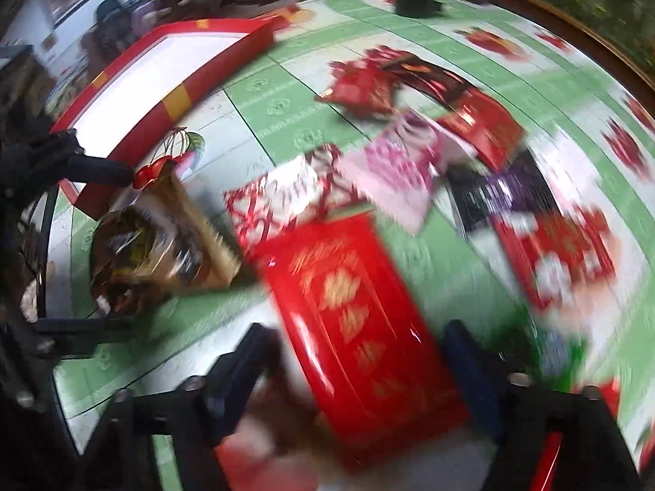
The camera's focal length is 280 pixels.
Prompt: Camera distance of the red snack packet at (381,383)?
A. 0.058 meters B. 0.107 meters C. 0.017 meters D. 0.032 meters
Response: B. 0.107 meters

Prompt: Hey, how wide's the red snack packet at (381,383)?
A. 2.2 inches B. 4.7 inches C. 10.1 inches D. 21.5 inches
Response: A. 2.2 inches

